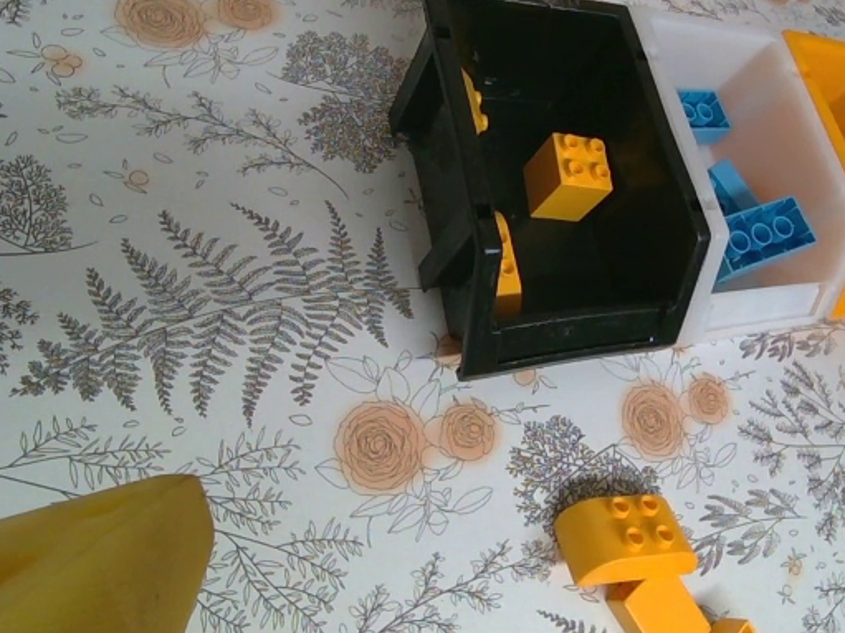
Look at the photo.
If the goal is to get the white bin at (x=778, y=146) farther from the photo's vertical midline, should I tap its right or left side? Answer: Left.
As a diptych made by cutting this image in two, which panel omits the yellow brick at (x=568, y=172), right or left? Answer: Left.
